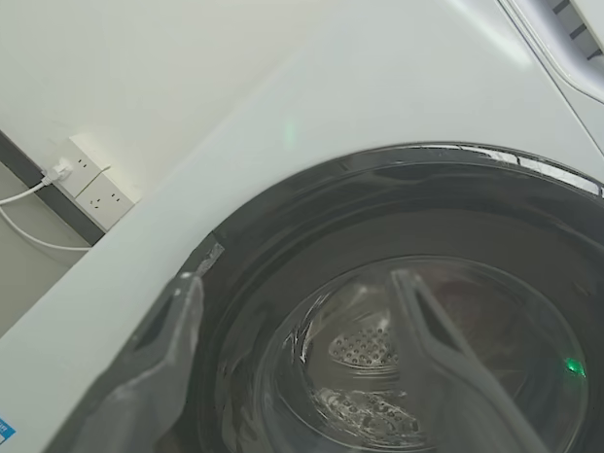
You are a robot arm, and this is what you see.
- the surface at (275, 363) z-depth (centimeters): 46
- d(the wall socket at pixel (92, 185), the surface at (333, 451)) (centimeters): 83
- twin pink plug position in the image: Can't see any twin pink plug.
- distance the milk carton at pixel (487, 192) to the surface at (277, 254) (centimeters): Not in frame.
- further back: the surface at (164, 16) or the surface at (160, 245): surface at (164, 16)
